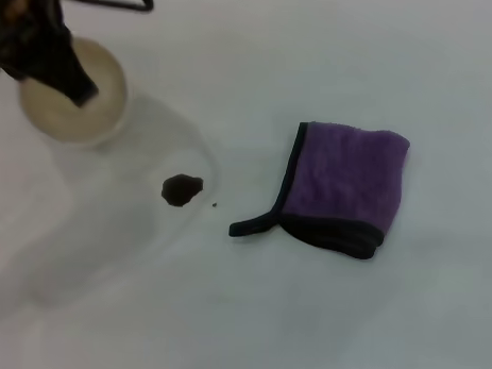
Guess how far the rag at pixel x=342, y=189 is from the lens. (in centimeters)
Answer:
57.7
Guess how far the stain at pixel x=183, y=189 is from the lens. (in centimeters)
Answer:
61.2
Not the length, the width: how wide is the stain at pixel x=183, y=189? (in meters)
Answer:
0.035
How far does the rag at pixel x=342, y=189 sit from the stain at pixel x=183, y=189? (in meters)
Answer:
0.154
